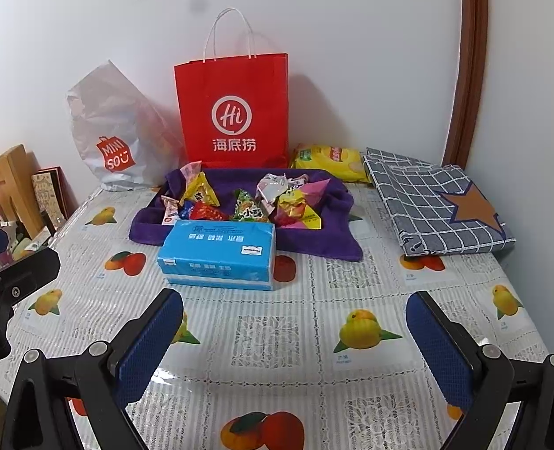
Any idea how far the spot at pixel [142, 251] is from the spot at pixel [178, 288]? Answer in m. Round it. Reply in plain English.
The straight-line distance between the spot at pixel [142, 251] and the spot at pixel [178, 288] is 0.12 m.

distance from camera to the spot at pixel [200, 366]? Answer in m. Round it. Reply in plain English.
Relative to the camera, the spot at pixel [200, 366] sits at a depth of 0.27 m.

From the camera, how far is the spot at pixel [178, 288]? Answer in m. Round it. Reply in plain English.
From the look of it, the spot at pixel [178, 288] is 0.37 m from the camera.

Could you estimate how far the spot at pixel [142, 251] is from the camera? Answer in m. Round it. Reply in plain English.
The spot at pixel [142, 251] appears at a camera distance of 0.43 m.

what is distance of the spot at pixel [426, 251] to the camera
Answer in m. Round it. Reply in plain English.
The spot at pixel [426, 251] is at a depth of 0.38 m.

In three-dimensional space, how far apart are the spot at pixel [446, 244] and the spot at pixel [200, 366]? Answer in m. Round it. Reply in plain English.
From the spot at pixel [446, 244] to the spot at pixel [200, 366] it is 0.40 m.

